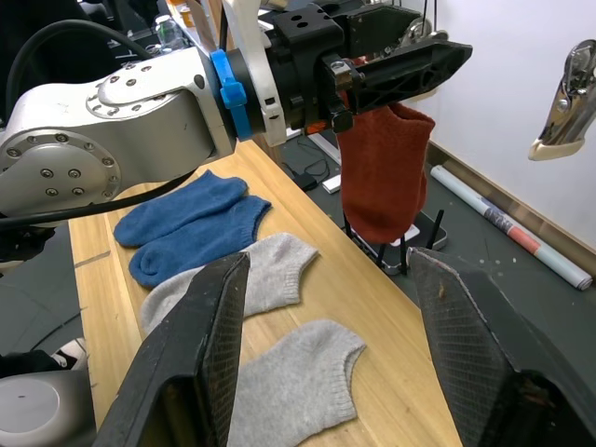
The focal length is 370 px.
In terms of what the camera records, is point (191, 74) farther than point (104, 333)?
No

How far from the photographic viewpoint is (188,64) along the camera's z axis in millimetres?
186

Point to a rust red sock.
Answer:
(381, 171)

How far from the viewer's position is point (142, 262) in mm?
455

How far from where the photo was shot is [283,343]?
1.154 feet

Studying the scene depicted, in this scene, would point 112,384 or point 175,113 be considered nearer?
point 175,113

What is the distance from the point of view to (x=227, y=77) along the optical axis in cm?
18.8

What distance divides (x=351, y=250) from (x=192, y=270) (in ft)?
0.61

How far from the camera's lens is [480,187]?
1.22 metres

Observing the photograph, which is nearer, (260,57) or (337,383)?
(260,57)

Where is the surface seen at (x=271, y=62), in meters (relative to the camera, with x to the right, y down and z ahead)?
(-0.015, -0.086, 0.194)

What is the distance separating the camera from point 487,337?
0.206ft

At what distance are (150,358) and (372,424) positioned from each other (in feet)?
0.93

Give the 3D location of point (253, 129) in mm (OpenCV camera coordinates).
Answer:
(-26, -54, 210)

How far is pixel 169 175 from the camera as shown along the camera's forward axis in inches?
7.86

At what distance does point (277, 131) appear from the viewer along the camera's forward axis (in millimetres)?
205

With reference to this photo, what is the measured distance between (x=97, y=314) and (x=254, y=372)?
22.0 cm
